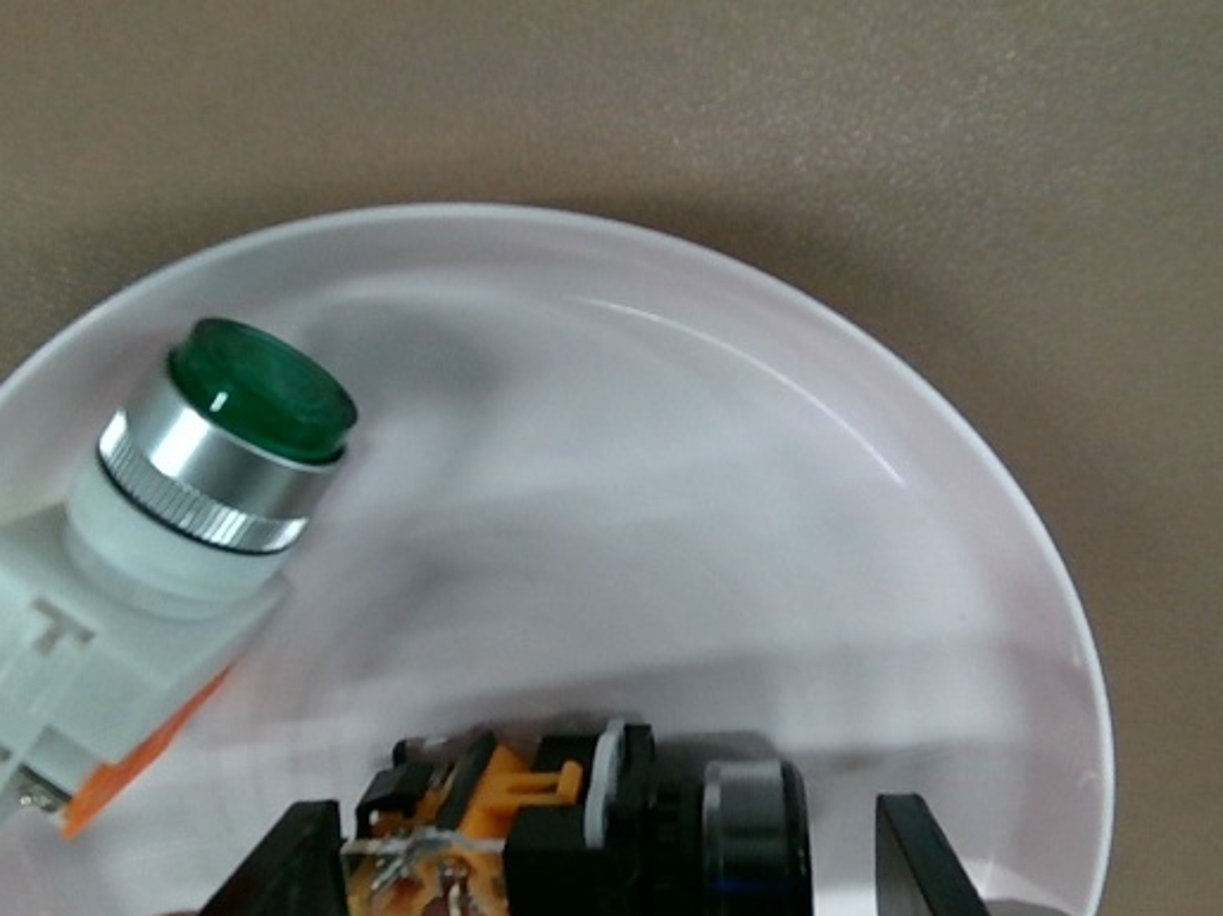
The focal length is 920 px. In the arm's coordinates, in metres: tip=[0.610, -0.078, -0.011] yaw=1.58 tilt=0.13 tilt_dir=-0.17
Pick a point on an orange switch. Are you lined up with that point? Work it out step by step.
Orange switch: pixel (581, 871)
Going straight down, the gripper lands at: (608, 814)
Error right in the image ≈ -0.001 m
Error up in the image ≈ 0.015 m, ignoring height (the point only appears below the landing spot because of the viewpoint)
Image right, in the arm's axes = (cos(yaw), sin(yaw)) = (cos(1.58), sin(1.58)) = (-0.009, 1.000)
Image up, in the arm's axes = (-sin(yaw), cos(yaw)) = (-1.000, -0.009)
Move = error right × image right + error up × image up = -0.001 × (-0.009, 1.000) + 0.015 × (-1.000, -0.009) = (-0.015, -0.001) m
New position = tip + move = (0.610, -0.078) + (-0.015, -0.001) = (0.595, -0.079) m
Length of the move = √((-0.015)² + (-0.001)²) = 0.015 m
Lined up (within 0.02 m)? 0.015 < 0.02, so yes
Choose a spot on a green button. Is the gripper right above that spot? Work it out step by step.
Green button: pixel (153, 560)
Going straight down, the gripper lands at: (608, 814)
Error right in the image ≈ -0.052 m
Error up in the image ≈ 0.061 m
Image right, in the arm's axes = (cos(yaw), sin(yaw)) = (cos(1.58), sin(1.58)) = (-0.009, 1.000)
Image up, in the arm's axes = (-sin(yaw), cos(yaw)) = (-1.000, -0.009)
Move = error right × image right + error up × image up = -0.052 × (-0.009, 1.000) + 0.061 × (-1.000, -0.009) = (-0.061, -0.053) m
New position = tip + move = (0.610, -0.078) + (-0.061, -0.053) = (0.549, -0.131) m
Length of the move = √((-0.061)² + (-0.053)²) = 0.081 m
Lined up (within 0.02 m)? 0.081 ≥ 0.02, so no
